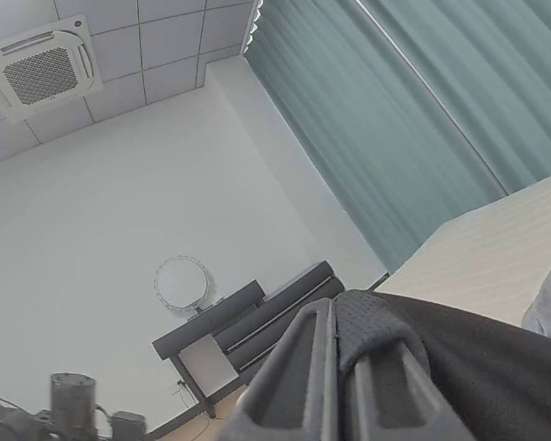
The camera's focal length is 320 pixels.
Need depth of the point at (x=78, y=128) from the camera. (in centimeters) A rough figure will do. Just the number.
308
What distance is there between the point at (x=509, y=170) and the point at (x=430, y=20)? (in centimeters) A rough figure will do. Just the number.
98
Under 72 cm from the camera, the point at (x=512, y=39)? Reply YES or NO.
NO
